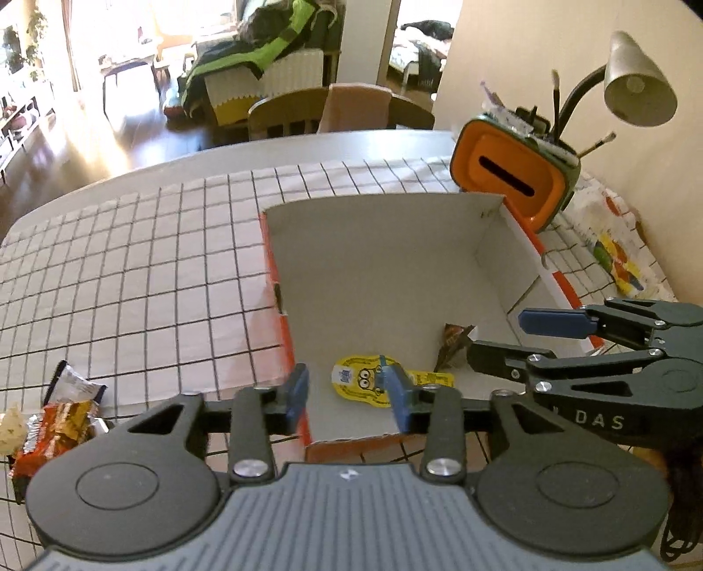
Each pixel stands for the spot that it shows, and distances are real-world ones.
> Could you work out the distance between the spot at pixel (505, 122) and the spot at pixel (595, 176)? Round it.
43 cm
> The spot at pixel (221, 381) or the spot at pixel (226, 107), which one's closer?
The spot at pixel (221, 381)
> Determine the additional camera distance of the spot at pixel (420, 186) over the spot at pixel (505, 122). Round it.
9 cm
